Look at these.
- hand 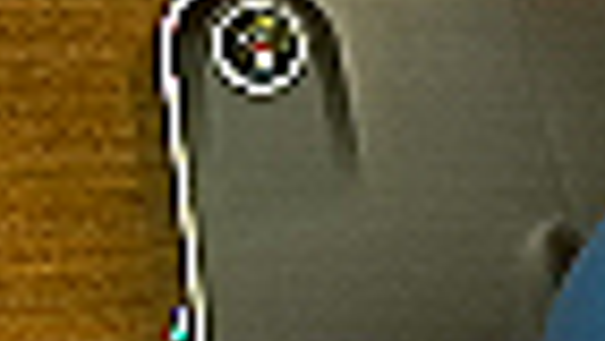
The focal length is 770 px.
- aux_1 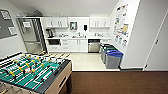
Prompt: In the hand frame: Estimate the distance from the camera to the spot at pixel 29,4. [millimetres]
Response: 638 mm

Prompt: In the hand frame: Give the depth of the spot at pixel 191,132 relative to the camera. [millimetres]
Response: 468 mm

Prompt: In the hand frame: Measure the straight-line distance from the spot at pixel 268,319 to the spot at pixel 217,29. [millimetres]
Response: 178 mm

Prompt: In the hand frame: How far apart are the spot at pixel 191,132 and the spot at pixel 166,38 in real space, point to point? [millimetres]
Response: 66 mm

